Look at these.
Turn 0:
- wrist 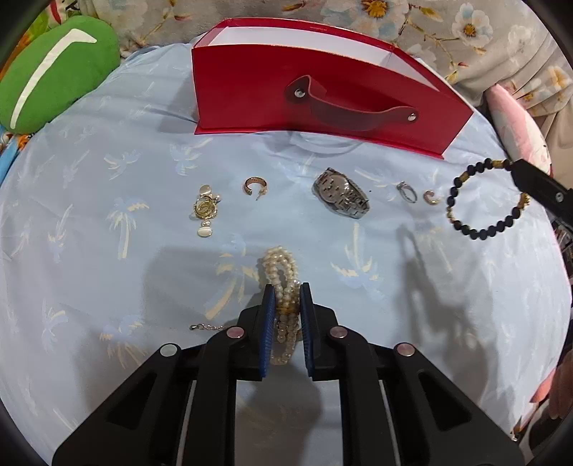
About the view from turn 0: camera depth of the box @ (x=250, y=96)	17.1 cm
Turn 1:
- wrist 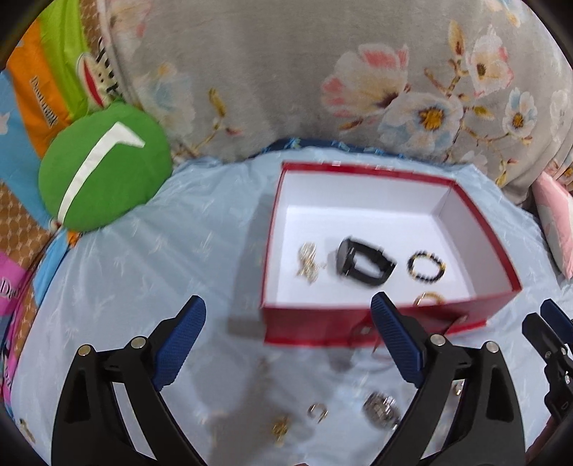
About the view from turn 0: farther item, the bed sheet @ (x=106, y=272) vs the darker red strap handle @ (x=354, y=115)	the darker red strap handle
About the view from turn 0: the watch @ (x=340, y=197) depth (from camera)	16.4 cm
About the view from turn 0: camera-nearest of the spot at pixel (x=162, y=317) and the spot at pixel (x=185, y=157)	the spot at pixel (x=162, y=317)
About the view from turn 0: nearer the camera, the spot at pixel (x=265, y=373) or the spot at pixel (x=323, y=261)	the spot at pixel (x=265, y=373)
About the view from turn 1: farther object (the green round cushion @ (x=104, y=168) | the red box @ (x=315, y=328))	the green round cushion
